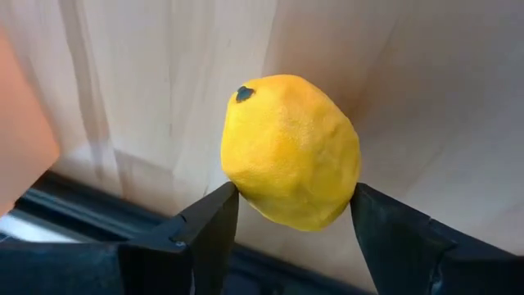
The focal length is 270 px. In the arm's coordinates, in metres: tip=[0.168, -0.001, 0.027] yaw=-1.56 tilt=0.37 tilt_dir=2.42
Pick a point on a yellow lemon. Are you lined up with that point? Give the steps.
Yellow lemon: pixel (291, 152)
Where the gripper would land: (289, 196)
Error right in the image ≈ 0.001 m
Error up in the image ≈ 0.029 m
Image right, in the arm's axes = (cos(yaw), sin(yaw)) = (cos(-1.56), sin(-1.56)) = (0.011, -1.000)
Image up, in the arm's axes = (-sin(yaw), cos(yaw)) = (1.000, 0.011)
Move = error right × image right + error up × image up = 0.001 × (0.011, -1.000) + 0.029 × (1.000, 0.011) = (0.029, -0.001) m
Goal = tip + move = (0.168, -0.001) + (0.029, -0.001) = (0.197, -0.002) m
Distance to move = √(0.029² + (-0.001)²) = 0.029 m
Lined up (within 0.02 m)? 0.029 ≥ 0.02, so no
